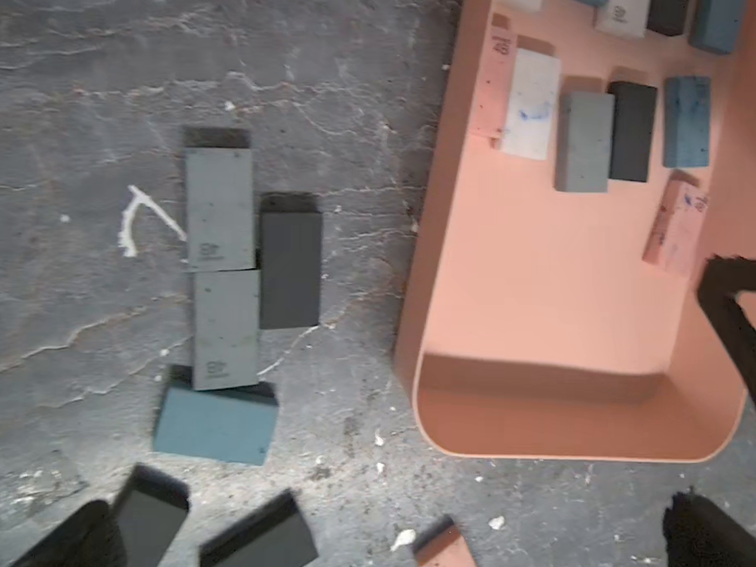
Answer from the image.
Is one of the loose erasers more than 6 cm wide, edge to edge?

No.

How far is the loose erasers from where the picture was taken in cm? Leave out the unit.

21.1

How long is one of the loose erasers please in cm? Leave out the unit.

5.2

